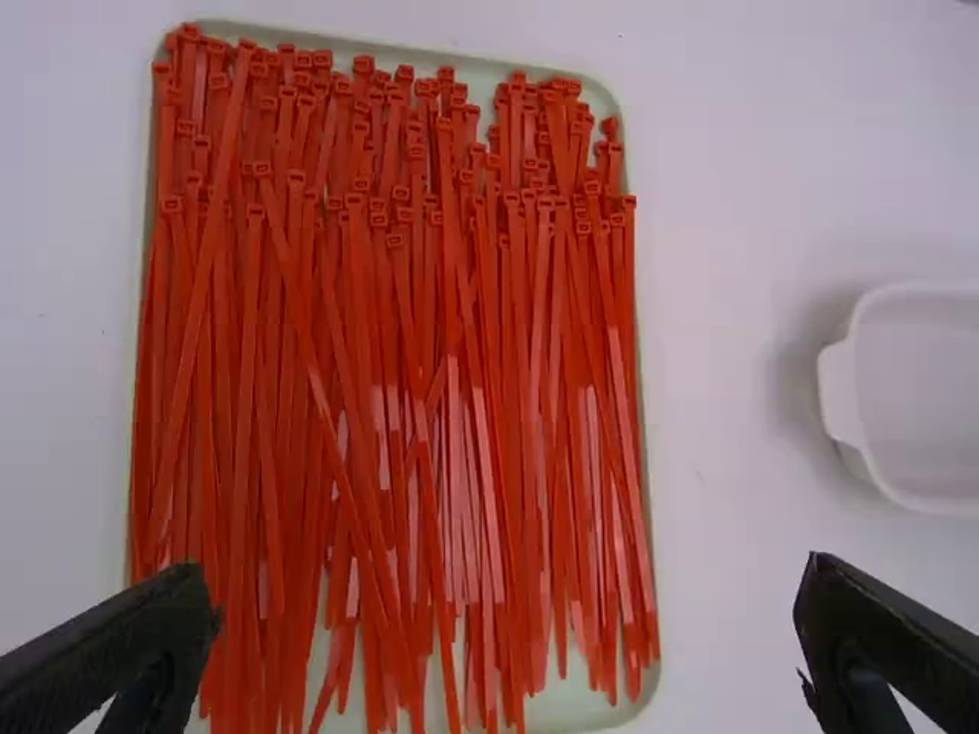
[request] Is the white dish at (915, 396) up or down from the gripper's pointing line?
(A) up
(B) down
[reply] (B) down
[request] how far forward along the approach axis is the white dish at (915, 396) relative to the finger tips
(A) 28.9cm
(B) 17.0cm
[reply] (A) 28.9cm
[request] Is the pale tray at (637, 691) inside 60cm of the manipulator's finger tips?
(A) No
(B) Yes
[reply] (B) Yes
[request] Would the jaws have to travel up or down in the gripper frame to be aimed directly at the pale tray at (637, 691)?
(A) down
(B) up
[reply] (A) down
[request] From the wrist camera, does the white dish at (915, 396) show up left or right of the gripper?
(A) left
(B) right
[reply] (B) right
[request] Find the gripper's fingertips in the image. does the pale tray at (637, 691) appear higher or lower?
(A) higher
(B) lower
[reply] (B) lower
